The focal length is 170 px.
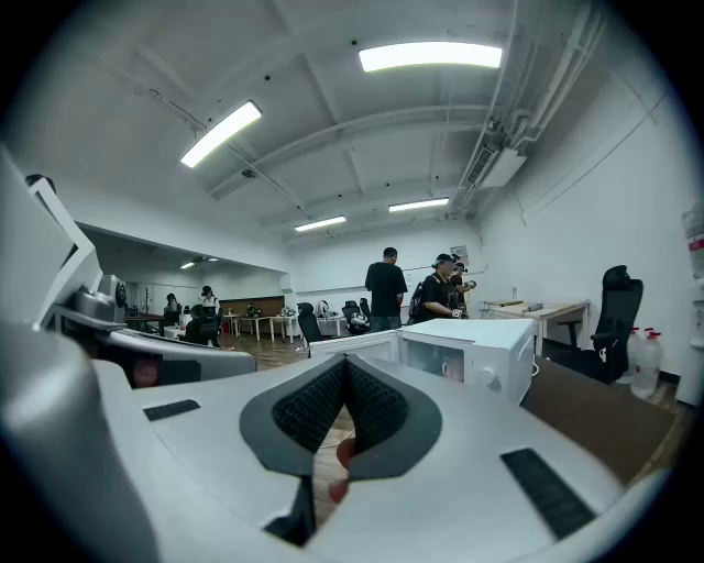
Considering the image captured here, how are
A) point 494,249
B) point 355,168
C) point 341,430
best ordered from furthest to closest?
point 494,249, point 355,168, point 341,430

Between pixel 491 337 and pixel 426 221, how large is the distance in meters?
4.465

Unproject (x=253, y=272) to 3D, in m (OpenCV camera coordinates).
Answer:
(-3.179, -0.141, 5.148)

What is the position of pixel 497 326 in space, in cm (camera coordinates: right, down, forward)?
(46.8, 15.6, 40.7)

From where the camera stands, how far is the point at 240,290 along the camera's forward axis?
5.213 metres

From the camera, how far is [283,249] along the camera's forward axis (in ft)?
15.579

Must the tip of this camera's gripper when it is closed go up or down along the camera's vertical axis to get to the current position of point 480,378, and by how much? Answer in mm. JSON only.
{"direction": "down", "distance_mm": 195}

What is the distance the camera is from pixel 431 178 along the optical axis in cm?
280.8

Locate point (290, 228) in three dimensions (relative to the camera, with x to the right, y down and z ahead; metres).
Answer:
(-1.660, -1.397, 4.576)

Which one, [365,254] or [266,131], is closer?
[266,131]

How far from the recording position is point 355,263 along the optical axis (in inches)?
176.83

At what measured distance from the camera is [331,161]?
251.2cm

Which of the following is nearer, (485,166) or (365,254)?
(485,166)

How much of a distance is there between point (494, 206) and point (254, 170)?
15.181 feet

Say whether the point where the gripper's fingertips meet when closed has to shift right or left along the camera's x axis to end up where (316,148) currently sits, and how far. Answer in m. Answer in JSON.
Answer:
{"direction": "left", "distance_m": 0.459}

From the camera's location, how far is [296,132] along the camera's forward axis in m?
1.890

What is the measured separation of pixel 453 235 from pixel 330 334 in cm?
405.8

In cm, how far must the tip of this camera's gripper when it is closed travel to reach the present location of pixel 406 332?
56.9

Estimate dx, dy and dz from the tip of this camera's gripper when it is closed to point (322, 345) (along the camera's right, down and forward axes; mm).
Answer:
(-82, 190, 445)

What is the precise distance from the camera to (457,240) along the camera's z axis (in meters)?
3.853

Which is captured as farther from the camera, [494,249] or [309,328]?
[494,249]

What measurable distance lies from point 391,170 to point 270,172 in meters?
2.170

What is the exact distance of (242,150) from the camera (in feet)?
6.437

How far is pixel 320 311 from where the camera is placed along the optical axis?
3.706m

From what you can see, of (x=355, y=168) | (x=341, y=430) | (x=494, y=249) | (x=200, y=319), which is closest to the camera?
(x=341, y=430)

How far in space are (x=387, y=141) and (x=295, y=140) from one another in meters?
1.413

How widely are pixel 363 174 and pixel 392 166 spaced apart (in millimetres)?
556
